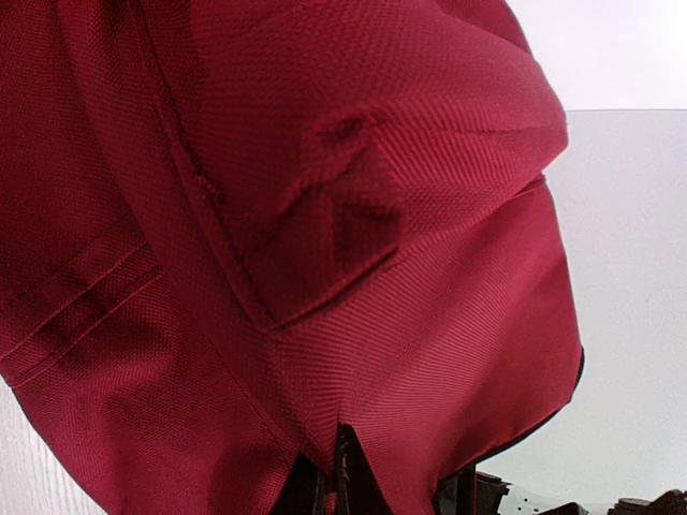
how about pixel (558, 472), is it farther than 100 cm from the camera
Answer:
No
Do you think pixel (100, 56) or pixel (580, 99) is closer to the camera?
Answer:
That's pixel (100, 56).
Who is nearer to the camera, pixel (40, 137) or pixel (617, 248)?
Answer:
I'd say pixel (40, 137).
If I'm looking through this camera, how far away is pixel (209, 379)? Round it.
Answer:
Looks like 10 cm.
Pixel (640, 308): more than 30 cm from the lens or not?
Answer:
Yes
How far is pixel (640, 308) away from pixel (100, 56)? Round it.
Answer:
That's roughly 85 cm.
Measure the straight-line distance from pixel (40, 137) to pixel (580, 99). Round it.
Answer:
Approximately 88 cm.
